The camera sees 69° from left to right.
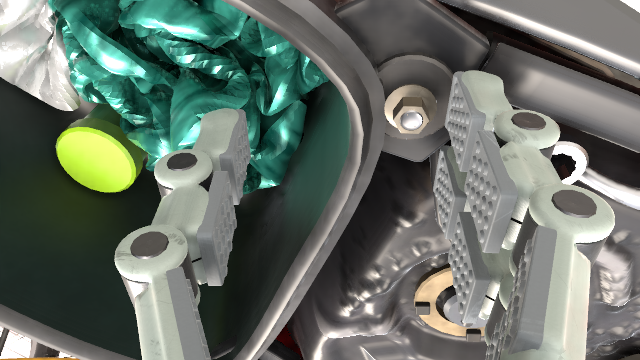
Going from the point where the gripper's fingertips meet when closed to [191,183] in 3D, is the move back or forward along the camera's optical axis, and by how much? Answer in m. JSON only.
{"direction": "back", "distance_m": 0.027}

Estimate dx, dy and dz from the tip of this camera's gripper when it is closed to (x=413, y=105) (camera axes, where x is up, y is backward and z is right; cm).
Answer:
(1.3, 0.0, 2.1)

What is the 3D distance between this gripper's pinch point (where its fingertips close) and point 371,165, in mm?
29

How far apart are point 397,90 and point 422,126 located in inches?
0.56

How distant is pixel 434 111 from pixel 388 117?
0.015 metres

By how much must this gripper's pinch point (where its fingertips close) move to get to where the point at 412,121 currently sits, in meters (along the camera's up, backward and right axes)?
(0.008, -0.003, 0.021)

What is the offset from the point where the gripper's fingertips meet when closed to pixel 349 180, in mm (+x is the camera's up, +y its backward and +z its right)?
(-10, -21, 3)

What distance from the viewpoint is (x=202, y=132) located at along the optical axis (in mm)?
137

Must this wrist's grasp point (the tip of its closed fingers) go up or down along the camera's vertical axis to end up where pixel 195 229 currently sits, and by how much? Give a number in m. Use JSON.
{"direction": "down", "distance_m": 0.021}

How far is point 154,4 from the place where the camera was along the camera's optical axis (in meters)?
0.245

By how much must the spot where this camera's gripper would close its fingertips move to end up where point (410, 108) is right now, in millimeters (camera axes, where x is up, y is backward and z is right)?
(12, 0, 20)

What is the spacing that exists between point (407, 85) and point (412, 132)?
15mm

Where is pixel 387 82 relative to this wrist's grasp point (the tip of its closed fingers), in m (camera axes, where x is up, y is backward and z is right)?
(0.022, -0.009, 0.015)

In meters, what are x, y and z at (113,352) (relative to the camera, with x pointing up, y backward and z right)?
(-0.101, -0.274, -0.121)

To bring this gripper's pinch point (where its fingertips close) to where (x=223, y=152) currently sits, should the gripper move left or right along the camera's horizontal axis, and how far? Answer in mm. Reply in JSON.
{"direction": "left", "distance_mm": 34}

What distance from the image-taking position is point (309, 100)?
310 millimetres

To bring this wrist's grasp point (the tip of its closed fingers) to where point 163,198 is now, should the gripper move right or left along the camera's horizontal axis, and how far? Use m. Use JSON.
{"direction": "left", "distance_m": 0.048}

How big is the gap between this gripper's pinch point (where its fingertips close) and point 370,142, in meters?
0.022

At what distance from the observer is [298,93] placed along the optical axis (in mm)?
271

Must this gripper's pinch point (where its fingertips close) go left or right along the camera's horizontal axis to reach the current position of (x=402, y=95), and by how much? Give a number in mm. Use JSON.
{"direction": "right", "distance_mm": 19}
